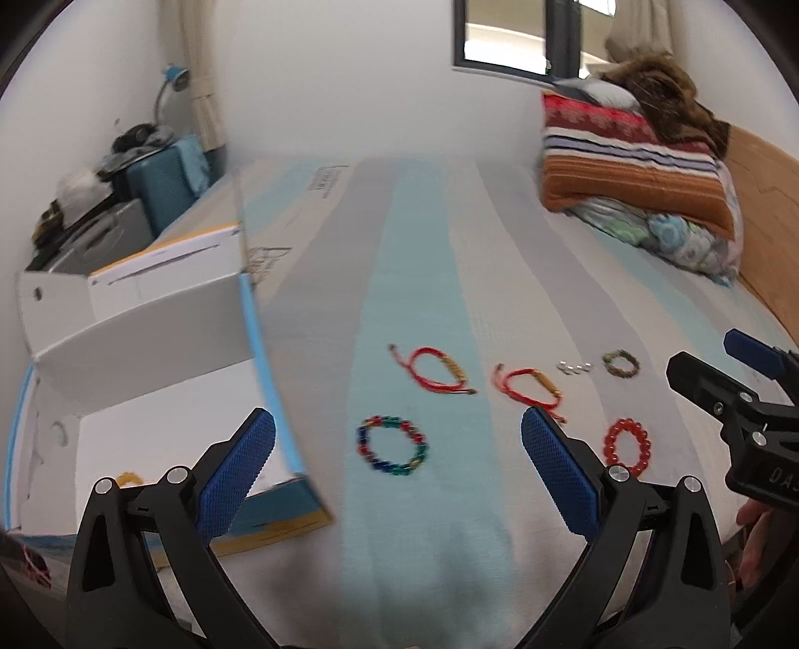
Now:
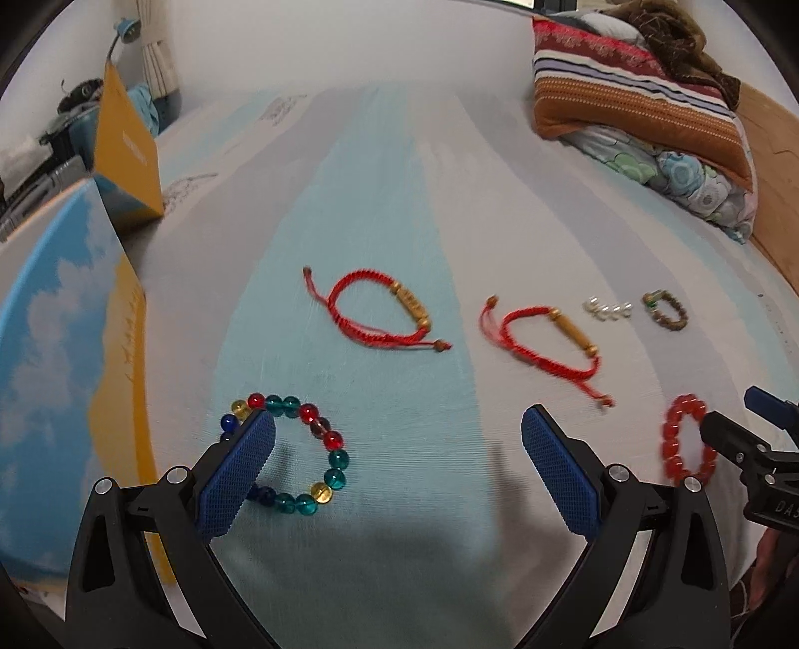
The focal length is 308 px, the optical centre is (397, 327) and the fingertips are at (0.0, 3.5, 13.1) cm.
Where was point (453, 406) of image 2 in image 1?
[479, 422]
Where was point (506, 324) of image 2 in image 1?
[506, 379]
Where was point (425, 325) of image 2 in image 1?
[463, 380]
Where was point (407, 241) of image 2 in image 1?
[449, 326]
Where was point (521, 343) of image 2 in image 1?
[515, 390]
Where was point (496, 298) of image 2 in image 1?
[502, 364]
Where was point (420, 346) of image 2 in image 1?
[461, 391]
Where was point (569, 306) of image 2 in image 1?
[546, 366]
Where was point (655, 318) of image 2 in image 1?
[610, 370]
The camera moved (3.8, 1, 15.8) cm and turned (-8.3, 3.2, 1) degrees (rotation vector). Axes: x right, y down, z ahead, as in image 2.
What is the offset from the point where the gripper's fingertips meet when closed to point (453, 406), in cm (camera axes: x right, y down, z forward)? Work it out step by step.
Match in image 1: (479, 422)
Lens distortion: too large to triangulate
Depth by eye ≈ 15.4 cm
Right of the camera ≈ 2.9 cm
Down from the camera ≈ 4.1 cm
Offset = (right, down, depth) - fingertips = (2.9, 4.1, 15.4) - (0.0, 3.5, 13.1) = (2.9, 0.6, 2.3) cm
Between the fingers? no
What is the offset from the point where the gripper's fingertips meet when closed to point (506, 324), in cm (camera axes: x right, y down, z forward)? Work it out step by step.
Match in image 1: (506, 379)
Lens distortion: too large to triangulate
Depth by eye ≈ 18.3 cm
Right of the camera ≈ 6.8 cm
Down from the camera ≈ -0.2 cm
Offset = (right, down, depth) - fingertips = (6.8, -0.2, 18.3) - (0.0, 3.5, 13.1) = (6.8, -3.7, 5.2) cm
Between the fingers? no
